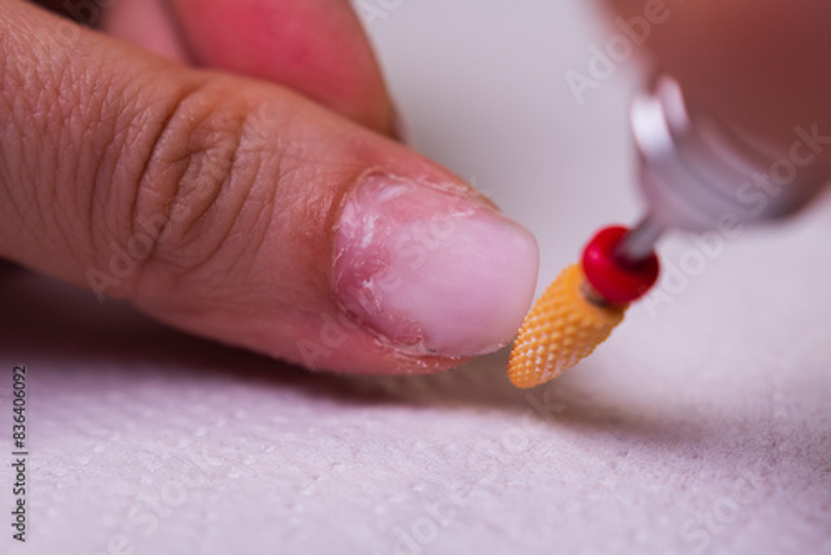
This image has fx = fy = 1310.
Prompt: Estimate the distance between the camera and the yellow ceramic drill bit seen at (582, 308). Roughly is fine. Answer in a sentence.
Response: The depth is 4 in.

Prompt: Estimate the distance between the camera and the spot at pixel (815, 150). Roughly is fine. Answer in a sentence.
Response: The depth is 3 in.

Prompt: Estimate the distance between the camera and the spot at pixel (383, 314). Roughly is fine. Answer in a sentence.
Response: The depth is 4 in.

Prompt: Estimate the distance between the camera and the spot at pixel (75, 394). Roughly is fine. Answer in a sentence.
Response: The depth is 4 in.

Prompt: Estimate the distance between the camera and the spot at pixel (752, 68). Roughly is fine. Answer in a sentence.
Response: The depth is 3 in.

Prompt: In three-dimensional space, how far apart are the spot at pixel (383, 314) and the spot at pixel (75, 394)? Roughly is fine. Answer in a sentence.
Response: They're about 1 in apart.

